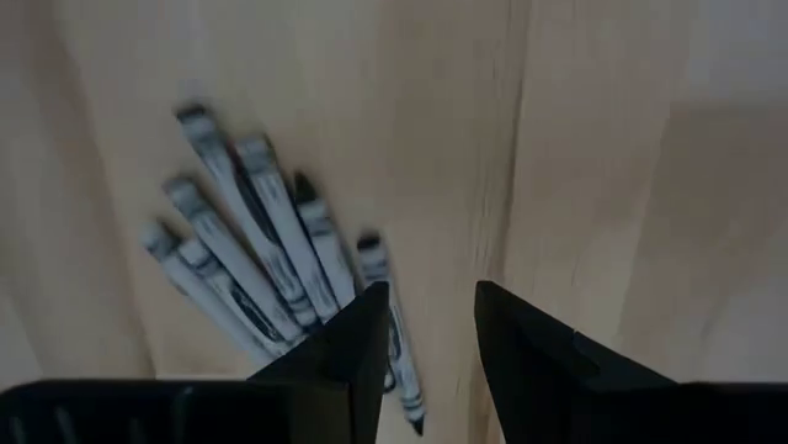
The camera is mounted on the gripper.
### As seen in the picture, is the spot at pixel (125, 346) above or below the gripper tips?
below

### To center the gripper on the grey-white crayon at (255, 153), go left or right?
left

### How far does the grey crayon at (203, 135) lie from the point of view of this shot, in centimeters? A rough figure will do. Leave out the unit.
12

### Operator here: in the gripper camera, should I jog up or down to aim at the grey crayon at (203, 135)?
up

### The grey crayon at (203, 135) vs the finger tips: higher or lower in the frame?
higher

